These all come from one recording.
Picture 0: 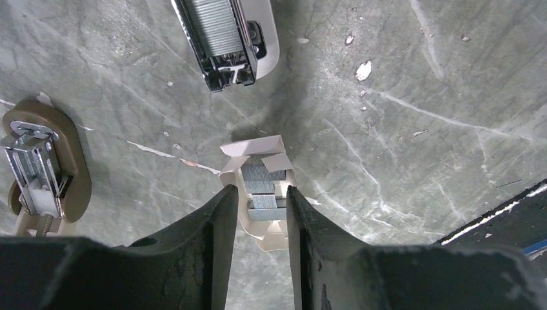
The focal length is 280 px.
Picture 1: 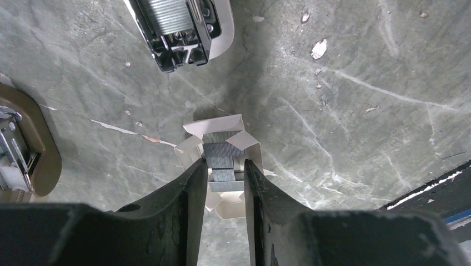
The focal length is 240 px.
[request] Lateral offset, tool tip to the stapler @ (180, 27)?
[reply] 0.009 metres left.
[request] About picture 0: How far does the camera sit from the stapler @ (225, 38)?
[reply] 0.079 metres from the camera.
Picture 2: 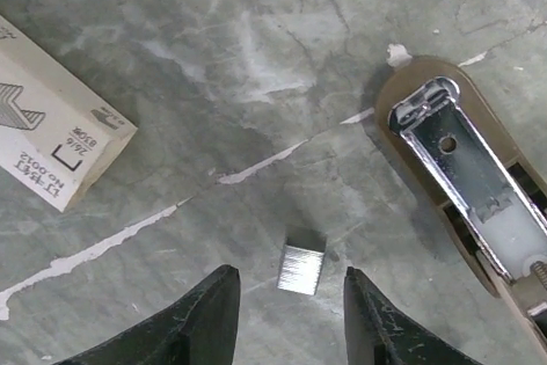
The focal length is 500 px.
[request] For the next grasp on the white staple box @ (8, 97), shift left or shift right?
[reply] Left!
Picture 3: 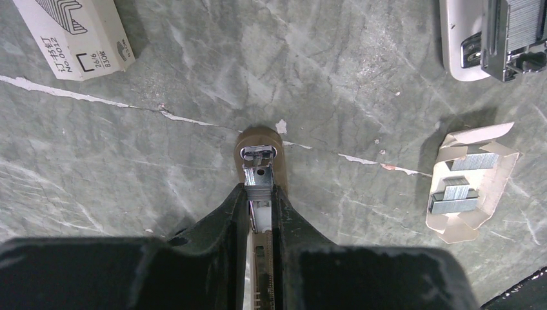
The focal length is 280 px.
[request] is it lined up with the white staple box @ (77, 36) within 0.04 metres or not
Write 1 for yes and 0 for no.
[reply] 0
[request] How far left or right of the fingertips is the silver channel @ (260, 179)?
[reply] It comes to 0.001 metres left.
